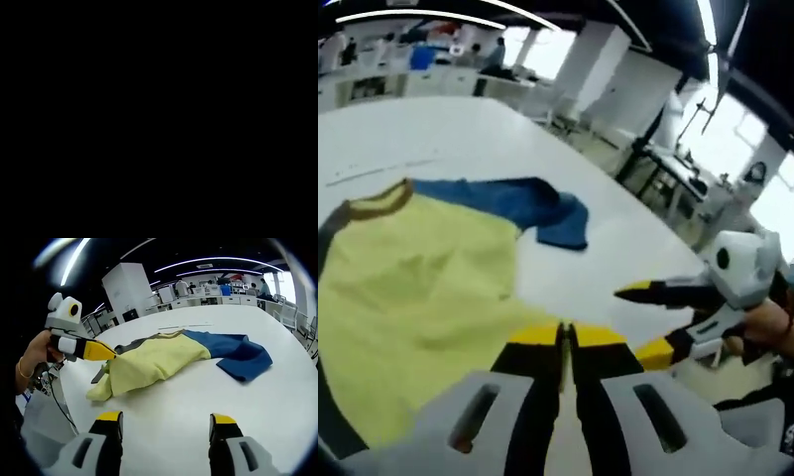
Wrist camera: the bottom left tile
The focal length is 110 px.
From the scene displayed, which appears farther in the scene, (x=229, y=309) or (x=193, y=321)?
(x=229, y=309)

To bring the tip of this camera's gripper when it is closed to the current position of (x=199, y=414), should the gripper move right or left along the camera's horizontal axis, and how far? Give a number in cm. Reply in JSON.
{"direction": "right", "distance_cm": 4.5}

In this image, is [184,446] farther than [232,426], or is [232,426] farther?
[184,446]

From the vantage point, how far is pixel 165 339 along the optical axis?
0.398 m

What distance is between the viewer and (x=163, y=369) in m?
0.228

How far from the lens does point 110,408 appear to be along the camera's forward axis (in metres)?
0.203

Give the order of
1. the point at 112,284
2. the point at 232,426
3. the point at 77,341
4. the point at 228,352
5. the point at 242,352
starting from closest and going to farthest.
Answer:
the point at 232,426 < the point at 77,341 < the point at 242,352 < the point at 228,352 < the point at 112,284

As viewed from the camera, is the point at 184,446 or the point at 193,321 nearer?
the point at 184,446

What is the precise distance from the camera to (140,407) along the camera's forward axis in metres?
0.189

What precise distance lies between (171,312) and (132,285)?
91.90 inches

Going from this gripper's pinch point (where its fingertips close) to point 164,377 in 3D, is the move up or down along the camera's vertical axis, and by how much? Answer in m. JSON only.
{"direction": "up", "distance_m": 0.028}

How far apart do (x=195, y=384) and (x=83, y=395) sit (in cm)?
36.0

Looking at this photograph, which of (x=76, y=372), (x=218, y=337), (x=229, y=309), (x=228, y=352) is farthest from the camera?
(x=229, y=309)

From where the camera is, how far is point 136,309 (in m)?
2.473

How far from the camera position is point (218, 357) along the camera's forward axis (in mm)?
237

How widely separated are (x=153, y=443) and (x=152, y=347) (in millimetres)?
292

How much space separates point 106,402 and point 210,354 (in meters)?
0.288

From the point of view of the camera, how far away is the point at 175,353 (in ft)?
0.860

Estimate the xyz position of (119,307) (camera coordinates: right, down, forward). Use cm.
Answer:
(-137.8, -177.5, 264.5)

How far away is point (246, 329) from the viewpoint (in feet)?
0.975

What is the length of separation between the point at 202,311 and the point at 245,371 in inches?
24.27

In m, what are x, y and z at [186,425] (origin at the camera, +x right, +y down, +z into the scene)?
(0.034, 0.092, 0.138)

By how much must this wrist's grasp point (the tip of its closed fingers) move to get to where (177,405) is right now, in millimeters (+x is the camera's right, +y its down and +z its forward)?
(12, 15, 43)

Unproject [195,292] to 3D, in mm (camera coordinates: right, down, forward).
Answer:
(683, -1564, 1762)

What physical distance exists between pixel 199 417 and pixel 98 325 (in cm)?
677.8

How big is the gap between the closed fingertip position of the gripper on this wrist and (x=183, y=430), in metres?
0.046

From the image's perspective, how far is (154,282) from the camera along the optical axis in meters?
4.737
